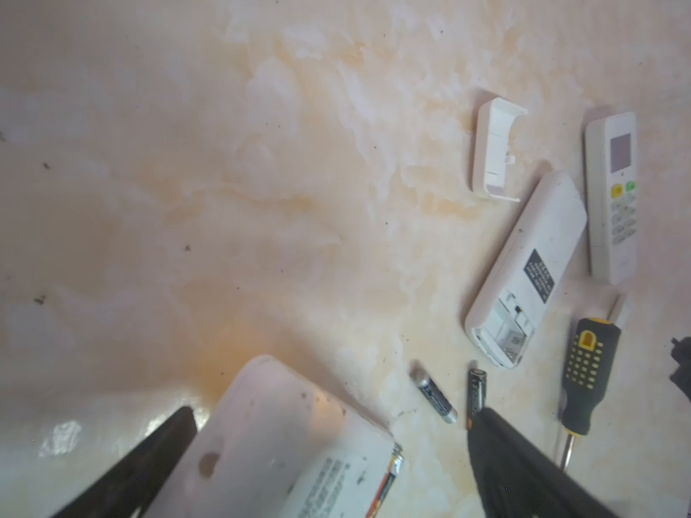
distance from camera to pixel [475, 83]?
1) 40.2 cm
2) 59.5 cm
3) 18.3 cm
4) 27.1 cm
3
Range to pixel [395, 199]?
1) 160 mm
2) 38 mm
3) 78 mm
1
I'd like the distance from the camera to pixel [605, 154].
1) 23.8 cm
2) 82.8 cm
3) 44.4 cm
1
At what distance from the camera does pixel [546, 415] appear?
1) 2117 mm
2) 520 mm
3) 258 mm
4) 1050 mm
3
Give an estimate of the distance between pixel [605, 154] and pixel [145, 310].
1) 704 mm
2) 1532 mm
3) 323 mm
3
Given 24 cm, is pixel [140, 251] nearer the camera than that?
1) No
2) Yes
2
